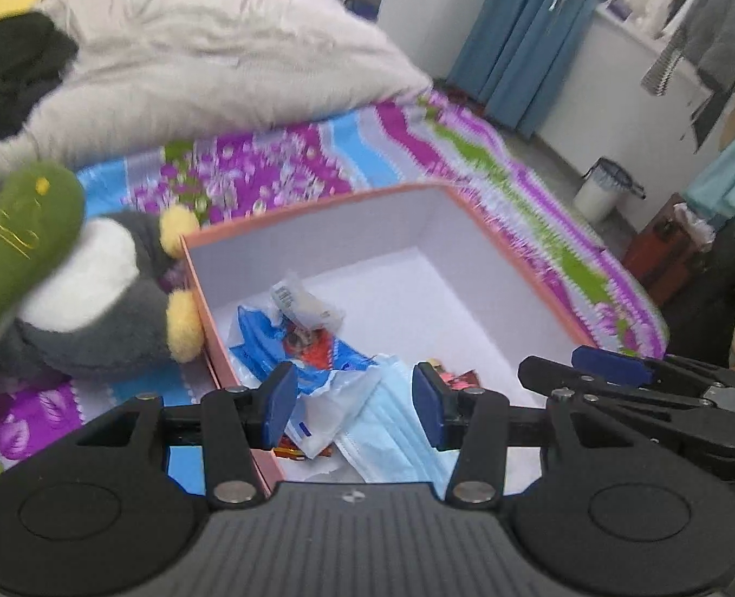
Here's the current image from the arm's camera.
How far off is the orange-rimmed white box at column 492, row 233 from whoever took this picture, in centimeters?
43 centimeters

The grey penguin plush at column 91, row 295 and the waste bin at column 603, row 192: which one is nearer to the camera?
The grey penguin plush

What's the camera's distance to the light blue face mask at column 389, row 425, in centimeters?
34 centimeters

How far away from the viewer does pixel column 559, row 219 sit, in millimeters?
709 millimeters

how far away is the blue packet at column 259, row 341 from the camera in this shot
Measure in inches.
14 inches

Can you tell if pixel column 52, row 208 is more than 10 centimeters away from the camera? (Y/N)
Y

